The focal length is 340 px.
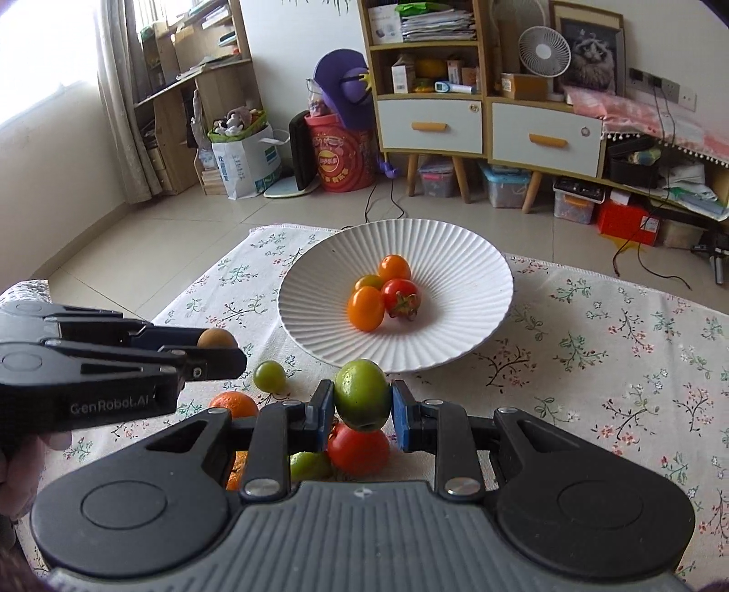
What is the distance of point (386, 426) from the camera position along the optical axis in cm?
23.3

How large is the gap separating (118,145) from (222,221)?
1.118 m

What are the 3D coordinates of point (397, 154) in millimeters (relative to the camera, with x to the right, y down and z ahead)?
(134, -573, 1162)

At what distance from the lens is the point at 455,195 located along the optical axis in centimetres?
118.3

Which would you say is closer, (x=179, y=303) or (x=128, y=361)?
(x=128, y=361)

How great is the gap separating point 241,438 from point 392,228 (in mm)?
311

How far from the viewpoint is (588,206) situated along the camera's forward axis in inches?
35.70

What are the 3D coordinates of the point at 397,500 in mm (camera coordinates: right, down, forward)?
(6, 34, 53)

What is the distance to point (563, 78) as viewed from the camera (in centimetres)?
79.6

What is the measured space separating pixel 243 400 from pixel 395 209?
3.428ft

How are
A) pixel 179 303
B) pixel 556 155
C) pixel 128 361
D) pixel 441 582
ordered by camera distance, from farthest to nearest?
1. pixel 556 155
2. pixel 179 303
3. pixel 128 361
4. pixel 441 582

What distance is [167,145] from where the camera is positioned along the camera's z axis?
1.670 meters

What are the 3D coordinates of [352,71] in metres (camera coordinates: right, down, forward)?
(-0.034, -0.871, 1.019)

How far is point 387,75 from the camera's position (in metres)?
0.960

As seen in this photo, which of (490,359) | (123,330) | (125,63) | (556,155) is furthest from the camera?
(125,63)

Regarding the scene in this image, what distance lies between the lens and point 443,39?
0.750 metres

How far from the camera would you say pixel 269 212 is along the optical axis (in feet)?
4.350

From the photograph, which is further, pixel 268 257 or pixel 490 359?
pixel 268 257

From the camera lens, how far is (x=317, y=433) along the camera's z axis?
0.093 metres

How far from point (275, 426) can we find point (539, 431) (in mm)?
68

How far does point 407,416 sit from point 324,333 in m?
0.180

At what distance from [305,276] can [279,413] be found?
0.247 meters
